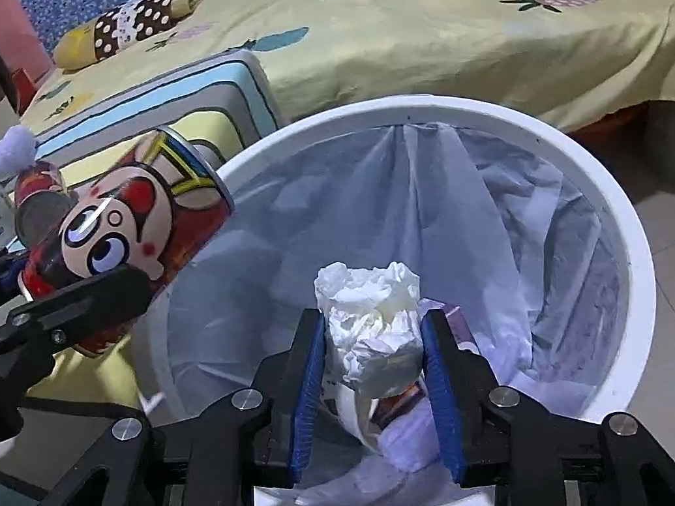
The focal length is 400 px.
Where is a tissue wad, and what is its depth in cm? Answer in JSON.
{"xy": [374, 323], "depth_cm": 11.1}
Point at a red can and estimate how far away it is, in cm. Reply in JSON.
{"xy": [135, 221], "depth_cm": 12.4}
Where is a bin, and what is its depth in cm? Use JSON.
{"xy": [632, 260], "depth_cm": 13.7}
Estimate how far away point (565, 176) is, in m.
0.193
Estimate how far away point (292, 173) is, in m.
0.260
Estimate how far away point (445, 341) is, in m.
0.102
